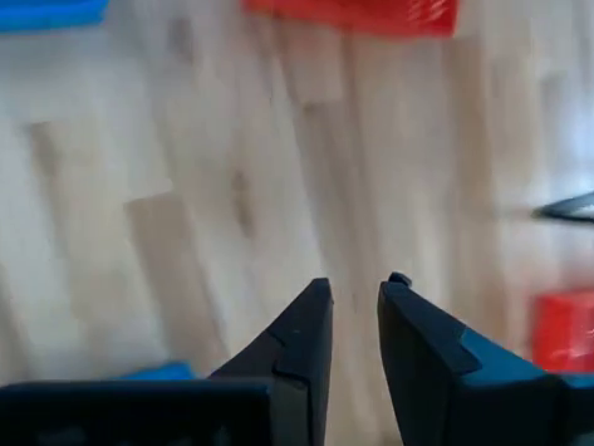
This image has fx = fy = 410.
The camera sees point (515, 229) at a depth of 36 cm.
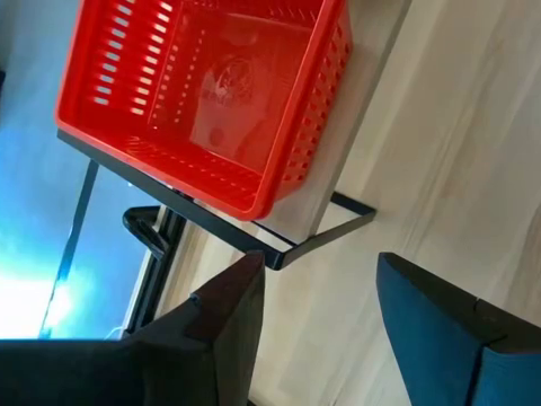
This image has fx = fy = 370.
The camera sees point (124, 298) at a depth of 176 cm.
